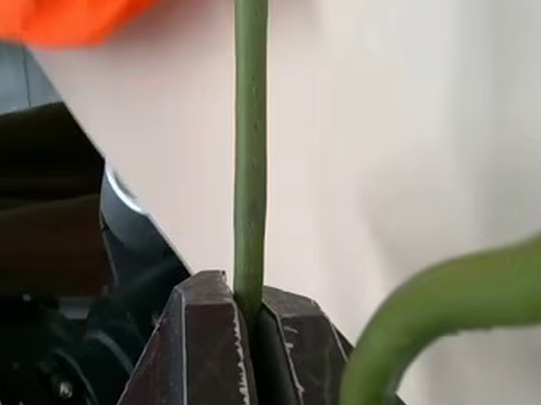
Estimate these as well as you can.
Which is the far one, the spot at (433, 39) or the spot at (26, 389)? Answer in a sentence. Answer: The spot at (26, 389) is farther.
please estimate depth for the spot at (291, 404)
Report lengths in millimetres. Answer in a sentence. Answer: It's about 62 mm away.
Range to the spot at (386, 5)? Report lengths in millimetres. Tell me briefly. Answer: About 127 mm from the camera.
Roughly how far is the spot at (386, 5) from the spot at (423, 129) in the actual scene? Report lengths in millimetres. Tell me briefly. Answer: Approximately 25 mm.
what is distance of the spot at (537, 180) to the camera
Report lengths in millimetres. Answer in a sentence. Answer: I'd say 113 mm.
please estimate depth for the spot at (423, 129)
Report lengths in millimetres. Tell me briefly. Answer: Somewhere near 126 mm.
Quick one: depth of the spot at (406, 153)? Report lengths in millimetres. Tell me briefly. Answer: Roughly 129 mm.
